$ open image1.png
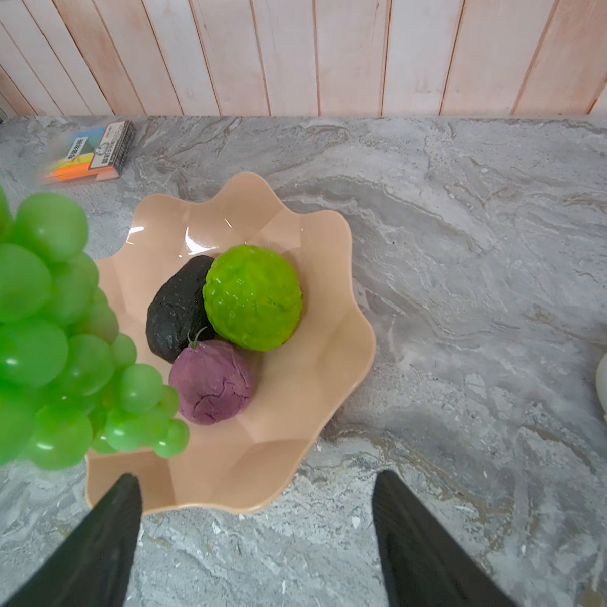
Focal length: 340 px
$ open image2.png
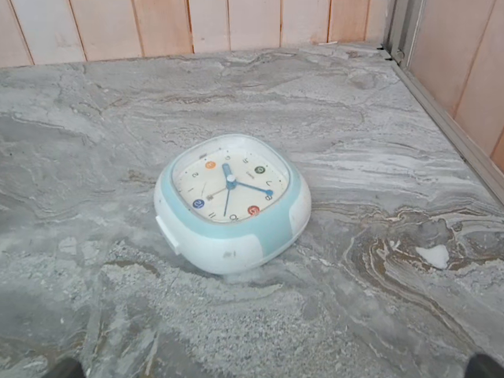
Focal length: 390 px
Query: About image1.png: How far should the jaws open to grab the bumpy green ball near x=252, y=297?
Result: 2.9 inches
